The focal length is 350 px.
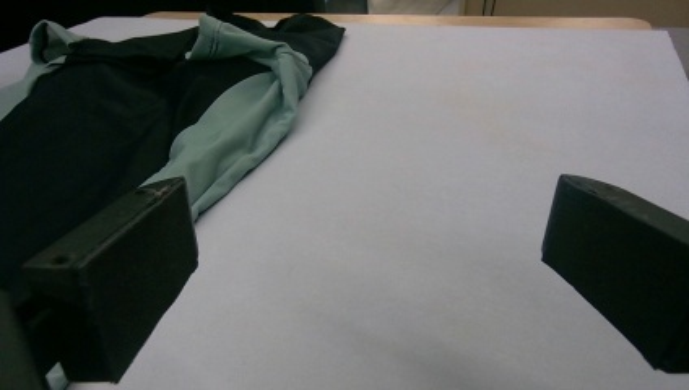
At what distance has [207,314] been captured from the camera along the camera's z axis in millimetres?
154

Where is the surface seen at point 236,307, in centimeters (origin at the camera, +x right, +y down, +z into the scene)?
(-4.7, 5.0, 15.5)

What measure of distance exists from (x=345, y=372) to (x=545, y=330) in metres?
0.075

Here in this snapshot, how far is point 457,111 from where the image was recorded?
252 millimetres

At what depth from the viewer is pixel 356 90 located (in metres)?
0.296

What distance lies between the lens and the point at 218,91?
25.8cm

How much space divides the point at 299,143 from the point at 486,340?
16.9cm

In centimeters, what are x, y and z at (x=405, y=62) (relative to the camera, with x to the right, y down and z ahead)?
(5.7, -12.2, 32.6)

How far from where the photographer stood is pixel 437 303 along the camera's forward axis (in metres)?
0.144

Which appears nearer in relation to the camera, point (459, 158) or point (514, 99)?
point (459, 158)

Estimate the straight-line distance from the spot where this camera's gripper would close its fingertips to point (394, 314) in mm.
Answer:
53

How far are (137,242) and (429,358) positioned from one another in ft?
0.348

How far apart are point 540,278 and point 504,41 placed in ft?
0.883

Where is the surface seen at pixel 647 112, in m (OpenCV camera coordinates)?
(0.190, -0.051, 0.220)

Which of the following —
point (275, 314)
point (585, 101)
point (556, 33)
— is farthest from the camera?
point (556, 33)

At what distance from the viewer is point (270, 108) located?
0.814ft

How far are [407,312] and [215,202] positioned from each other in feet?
0.423

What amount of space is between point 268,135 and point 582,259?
0.198m

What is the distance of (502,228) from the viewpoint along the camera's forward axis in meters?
0.167

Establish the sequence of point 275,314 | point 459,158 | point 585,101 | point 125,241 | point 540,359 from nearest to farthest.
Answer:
point 125,241 < point 540,359 < point 275,314 < point 459,158 < point 585,101

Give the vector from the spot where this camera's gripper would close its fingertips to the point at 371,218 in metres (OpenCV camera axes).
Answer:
(0.005, 0.006, 0.072)

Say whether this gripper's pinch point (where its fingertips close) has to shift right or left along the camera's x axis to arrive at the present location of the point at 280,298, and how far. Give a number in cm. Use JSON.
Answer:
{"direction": "left", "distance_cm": 3.7}

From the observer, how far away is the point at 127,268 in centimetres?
6.3

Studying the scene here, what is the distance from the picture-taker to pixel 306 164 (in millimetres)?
227

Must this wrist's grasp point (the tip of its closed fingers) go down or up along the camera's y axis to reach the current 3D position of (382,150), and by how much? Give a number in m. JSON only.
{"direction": "up", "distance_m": 0.035}

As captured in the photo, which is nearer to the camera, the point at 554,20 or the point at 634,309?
the point at 634,309

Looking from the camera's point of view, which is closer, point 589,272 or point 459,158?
point 589,272
